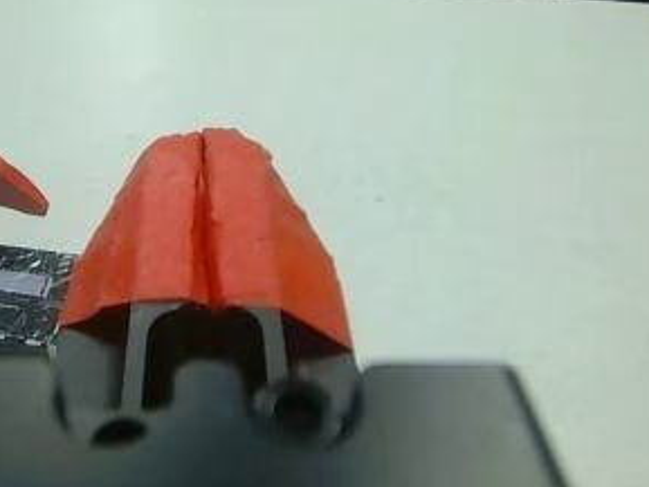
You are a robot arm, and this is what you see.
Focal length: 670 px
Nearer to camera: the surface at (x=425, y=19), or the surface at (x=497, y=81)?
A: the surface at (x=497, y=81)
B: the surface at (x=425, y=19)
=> A
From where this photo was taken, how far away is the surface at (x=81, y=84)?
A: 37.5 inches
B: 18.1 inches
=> B
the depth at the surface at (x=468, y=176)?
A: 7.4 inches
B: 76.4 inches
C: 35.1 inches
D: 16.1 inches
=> D
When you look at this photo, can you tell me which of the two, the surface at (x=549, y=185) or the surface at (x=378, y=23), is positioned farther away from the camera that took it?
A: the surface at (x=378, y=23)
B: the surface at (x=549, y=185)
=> A
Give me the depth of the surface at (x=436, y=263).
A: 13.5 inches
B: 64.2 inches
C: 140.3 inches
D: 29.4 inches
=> A
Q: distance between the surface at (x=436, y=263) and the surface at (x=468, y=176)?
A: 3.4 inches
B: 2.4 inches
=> A
